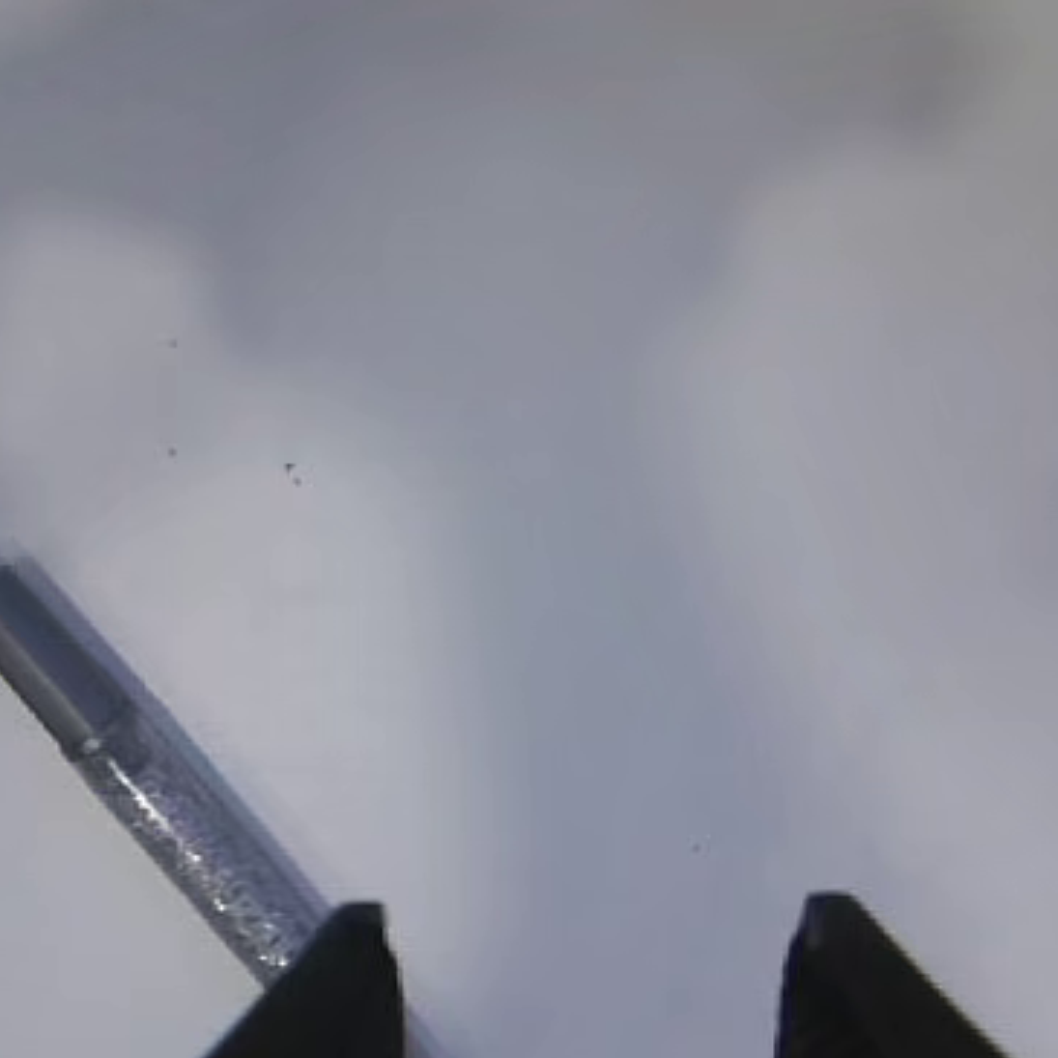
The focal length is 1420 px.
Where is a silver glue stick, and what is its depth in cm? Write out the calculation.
Location: (146, 769)
Edge pixels: (103, 800), (169, 739)
Size in pixels = √((169 - 103)² + (800 - 739)²) = 90 px
True size ≈ 1.5 cm
Depth = focal length · true size / size in pixels = 1420 · 1.5 / 90 = 23.7 cm
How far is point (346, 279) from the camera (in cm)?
23.6
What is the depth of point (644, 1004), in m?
0.285
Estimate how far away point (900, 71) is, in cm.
24.6
